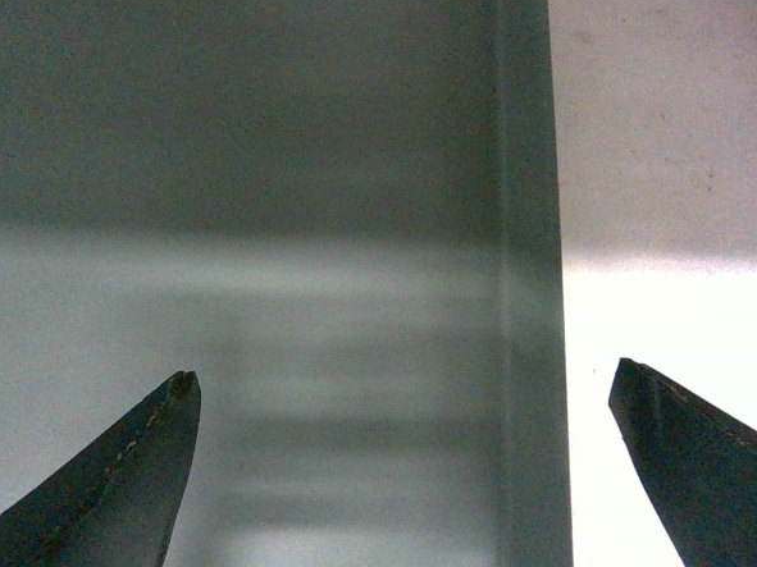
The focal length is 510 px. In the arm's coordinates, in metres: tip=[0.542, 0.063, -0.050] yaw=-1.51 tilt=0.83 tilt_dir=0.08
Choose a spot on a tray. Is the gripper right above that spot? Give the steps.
Tray: at (258, 145)
Where the gripper would land: (397, 393)
Offset right in the image ≈ -0.038 m
Offset up in the image ≈ 0.064 m
Image right, in the arm's axes = (cos(yaw), sin(yaw)) = (cos(-1.51), sin(-1.51)) = (0.061, -0.998)
Image up, in the arm's axes = (-sin(yaw), cos(yaw)) = (0.998, 0.061)
Move = offset right × image right + offset up × image up = -0.038 × (0.061, -0.998) + 0.064 × (0.998, 0.061) = (0.062, 0.042) m
Goal = tip + move = (0.542, 0.063) + (0.062, 0.042) = (0.604, 0.105) m
Distance to move = √(0.062² + 0.042²) = 0.075 m
Lined up (within 0.02 m)? 0.075 ≥ 0.02, so no
